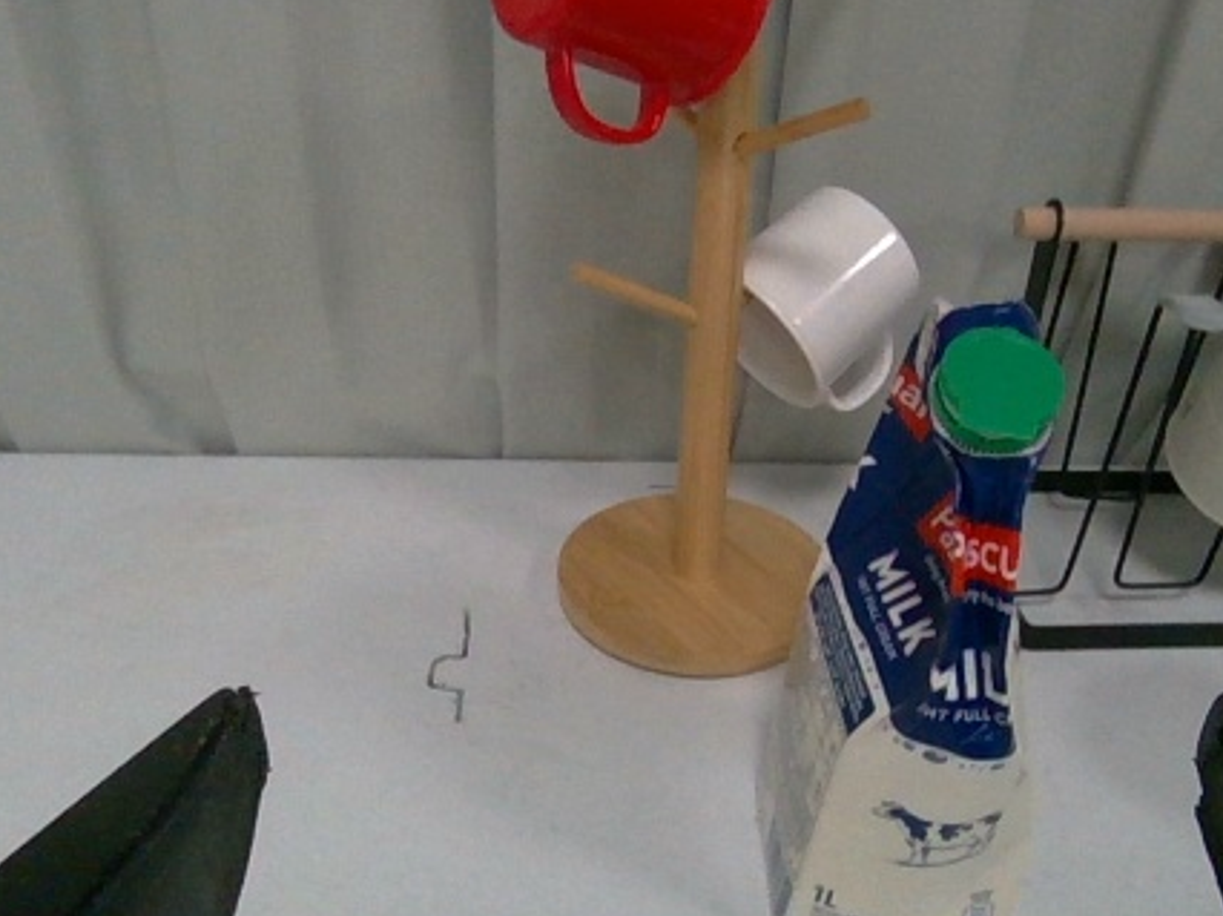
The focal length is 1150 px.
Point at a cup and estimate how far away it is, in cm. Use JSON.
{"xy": [831, 271], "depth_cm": 46.9}
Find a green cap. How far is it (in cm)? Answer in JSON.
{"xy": [997, 391], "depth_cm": 28.2}
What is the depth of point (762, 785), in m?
0.422
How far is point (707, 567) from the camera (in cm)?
52.3
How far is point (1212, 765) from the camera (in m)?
0.098
